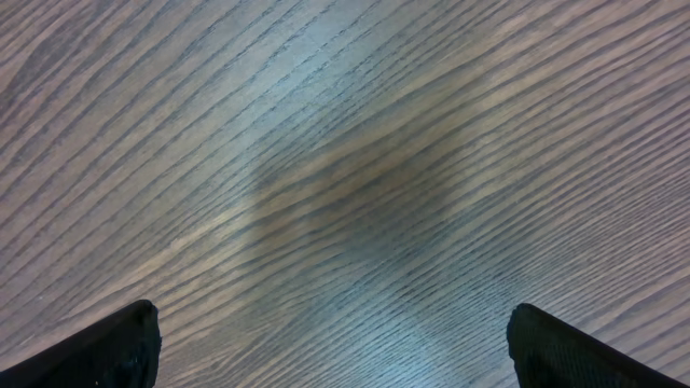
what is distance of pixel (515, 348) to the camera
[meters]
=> 0.092 m
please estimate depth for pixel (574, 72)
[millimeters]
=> 167 mm
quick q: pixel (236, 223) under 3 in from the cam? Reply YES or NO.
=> NO
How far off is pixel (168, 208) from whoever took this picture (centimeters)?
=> 18.8 cm
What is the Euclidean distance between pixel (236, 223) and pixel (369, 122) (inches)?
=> 3.5 in
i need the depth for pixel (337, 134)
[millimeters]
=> 177 mm
